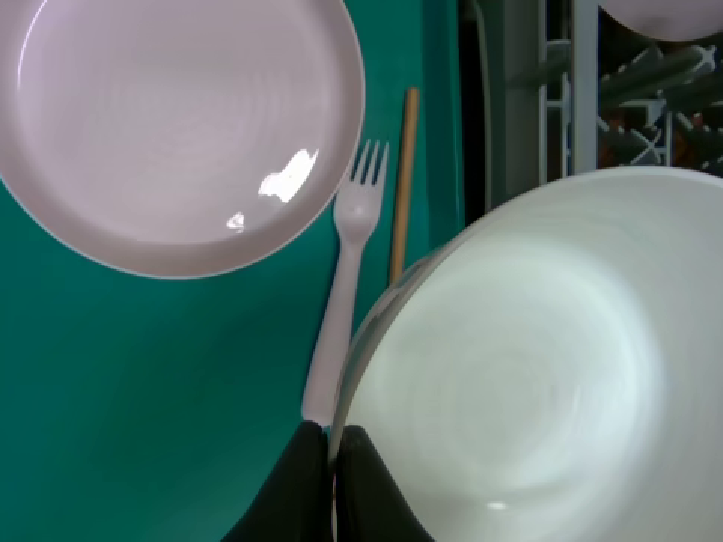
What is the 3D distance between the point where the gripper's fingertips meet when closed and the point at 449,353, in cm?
4.4

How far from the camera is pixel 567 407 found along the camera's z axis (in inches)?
5.24

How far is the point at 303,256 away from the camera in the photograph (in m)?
0.269

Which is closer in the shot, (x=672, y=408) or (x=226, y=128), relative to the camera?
(x=672, y=408)

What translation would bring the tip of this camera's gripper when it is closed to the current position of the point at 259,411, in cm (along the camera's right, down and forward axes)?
(-5.1, 4.5, 17.8)

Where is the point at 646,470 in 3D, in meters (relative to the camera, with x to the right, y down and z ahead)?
(0.075, 0.053, 0.133)

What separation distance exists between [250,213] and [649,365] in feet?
0.633

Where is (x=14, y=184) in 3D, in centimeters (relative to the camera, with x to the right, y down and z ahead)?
(-16.6, -4.2, 22.2)

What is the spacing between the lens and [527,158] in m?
0.226

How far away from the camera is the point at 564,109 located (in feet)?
0.659

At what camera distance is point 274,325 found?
26.9 cm

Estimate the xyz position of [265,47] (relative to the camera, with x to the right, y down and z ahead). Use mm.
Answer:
(-50, -117, 253)

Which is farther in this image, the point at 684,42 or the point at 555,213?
the point at 684,42

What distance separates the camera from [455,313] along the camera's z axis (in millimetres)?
124

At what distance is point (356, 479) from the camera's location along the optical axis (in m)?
0.070

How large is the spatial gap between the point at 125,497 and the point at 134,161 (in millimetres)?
185

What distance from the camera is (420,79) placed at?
0.272m

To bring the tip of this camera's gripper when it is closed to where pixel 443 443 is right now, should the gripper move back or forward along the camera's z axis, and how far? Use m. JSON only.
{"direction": "forward", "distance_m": 0.034}

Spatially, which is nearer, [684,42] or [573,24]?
[573,24]

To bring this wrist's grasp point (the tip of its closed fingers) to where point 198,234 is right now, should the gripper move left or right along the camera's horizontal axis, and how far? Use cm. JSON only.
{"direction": "left", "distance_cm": 7.9}

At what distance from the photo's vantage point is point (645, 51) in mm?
262

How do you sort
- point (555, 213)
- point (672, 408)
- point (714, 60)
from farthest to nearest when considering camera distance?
1. point (714, 60)
2. point (672, 408)
3. point (555, 213)

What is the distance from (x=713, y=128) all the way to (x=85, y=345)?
371 millimetres

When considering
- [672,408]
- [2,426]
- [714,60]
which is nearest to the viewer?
[672,408]

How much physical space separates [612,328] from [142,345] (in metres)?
0.225

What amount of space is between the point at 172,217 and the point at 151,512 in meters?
0.166

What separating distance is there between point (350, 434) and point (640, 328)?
0.085m
